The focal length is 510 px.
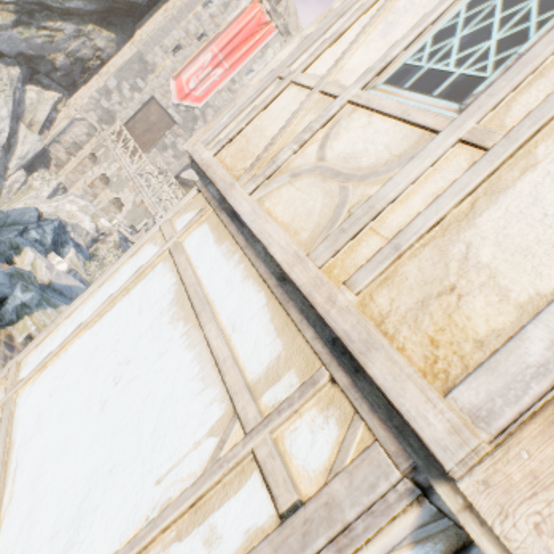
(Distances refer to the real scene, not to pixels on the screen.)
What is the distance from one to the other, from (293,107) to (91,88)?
3172 cm

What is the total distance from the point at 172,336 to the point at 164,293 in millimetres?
465

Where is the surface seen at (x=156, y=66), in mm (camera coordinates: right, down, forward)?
(-7963, -13943, 31281)

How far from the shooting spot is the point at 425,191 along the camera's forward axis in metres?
2.28

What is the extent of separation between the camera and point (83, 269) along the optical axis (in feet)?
38.0

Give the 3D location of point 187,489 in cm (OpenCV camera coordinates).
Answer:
(-41, 90, 233)

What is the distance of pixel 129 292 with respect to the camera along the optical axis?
3.86 m

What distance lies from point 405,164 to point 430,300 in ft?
2.49

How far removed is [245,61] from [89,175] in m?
13.7

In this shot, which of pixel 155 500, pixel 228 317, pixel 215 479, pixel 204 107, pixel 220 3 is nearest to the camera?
pixel 215 479

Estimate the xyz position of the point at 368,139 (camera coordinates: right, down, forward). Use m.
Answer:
(0.49, -0.77, 2.78)

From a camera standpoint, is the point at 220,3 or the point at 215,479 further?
the point at 220,3

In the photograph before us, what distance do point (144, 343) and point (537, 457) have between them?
2.39 meters

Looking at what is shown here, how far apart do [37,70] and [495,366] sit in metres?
33.9

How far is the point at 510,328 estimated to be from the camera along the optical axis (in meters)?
1.71

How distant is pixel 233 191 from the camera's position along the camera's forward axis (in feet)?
10.7

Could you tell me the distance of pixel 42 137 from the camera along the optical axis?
99.6 feet

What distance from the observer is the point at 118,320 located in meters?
3.69

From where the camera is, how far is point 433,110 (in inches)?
102

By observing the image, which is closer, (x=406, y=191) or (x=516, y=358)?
(x=516, y=358)

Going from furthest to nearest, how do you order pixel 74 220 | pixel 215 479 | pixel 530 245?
pixel 74 220, pixel 215 479, pixel 530 245

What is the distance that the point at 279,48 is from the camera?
115ft

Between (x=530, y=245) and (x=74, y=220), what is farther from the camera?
(x=74, y=220)
